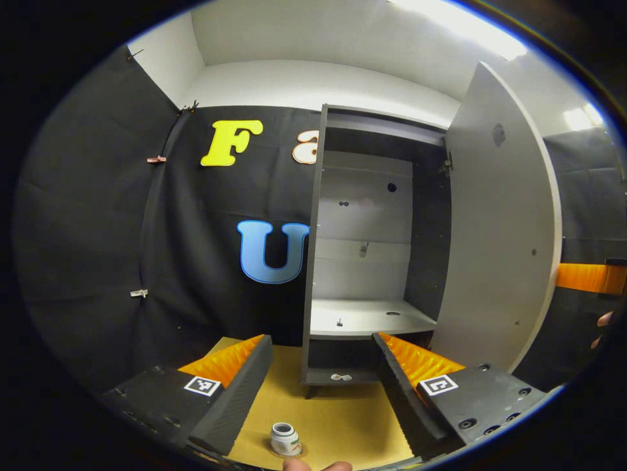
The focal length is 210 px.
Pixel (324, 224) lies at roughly 76 cm from the camera.
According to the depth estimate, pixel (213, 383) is 7 cm from the camera.
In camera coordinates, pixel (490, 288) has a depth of 30 cm.
